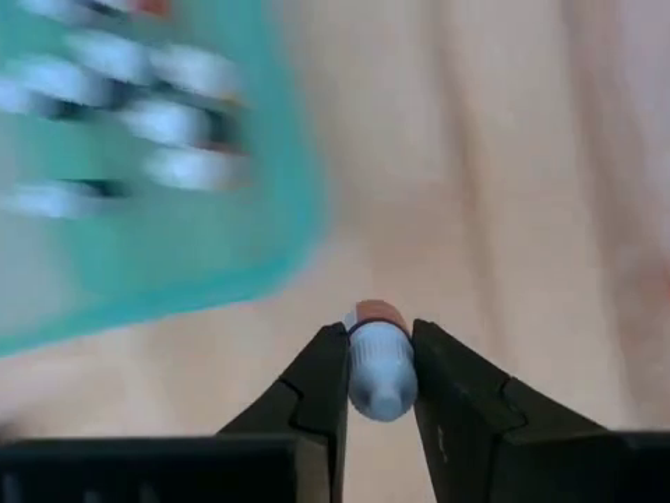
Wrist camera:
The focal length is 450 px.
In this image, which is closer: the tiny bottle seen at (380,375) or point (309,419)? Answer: point (309,419)
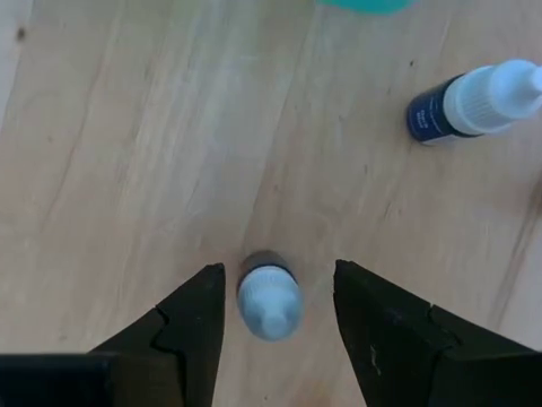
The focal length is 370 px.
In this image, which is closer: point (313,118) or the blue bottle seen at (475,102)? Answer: the blue bottle seen at (475,102)
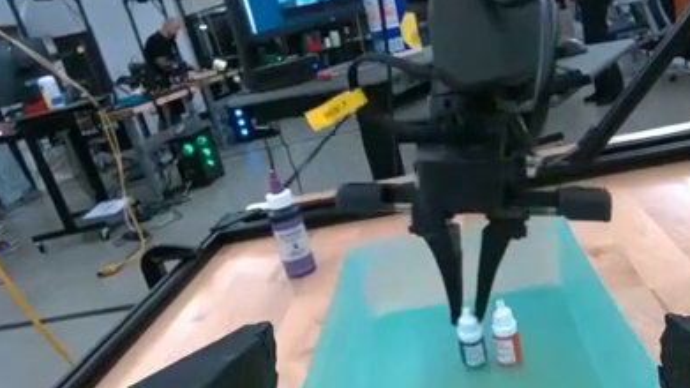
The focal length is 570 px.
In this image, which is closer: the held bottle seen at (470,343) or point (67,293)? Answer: the held bottle seen at (470,343)
